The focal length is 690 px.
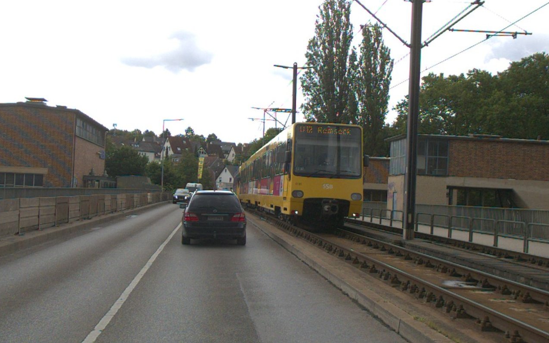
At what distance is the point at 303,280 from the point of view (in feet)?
39.3

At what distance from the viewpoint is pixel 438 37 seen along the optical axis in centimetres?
1975

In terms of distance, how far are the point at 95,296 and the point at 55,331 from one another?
2.39 meters

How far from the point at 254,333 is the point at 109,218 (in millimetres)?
23711

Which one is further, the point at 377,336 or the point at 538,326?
the point at 538,326

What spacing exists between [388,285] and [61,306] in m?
5.26

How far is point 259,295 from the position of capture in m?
10.2

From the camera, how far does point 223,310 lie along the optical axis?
354 inches

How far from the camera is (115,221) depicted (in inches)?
1254

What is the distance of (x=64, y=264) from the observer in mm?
13808

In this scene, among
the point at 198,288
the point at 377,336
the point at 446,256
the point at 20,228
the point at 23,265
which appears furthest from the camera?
the point at 20,228

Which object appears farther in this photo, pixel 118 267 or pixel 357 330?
pixel 118 267

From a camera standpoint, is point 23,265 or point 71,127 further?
point 71,127

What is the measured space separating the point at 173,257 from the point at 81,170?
206 feet

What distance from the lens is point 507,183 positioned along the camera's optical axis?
151ft

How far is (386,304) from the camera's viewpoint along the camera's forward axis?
28.6 feet

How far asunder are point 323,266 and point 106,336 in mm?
6312

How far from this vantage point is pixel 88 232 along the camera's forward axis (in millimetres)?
23913

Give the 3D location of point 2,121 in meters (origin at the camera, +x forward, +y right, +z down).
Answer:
(70.36, -28.15, -4.96)

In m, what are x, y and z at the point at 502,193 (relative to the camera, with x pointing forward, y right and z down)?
(46.77, 14.95, 1.36)

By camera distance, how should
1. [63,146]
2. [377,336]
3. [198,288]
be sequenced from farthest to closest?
[63,146]
[198,288]
[377,336]

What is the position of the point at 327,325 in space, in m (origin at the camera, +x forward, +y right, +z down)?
(8.15, 0.61, 1.71)

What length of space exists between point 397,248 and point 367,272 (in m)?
4.57
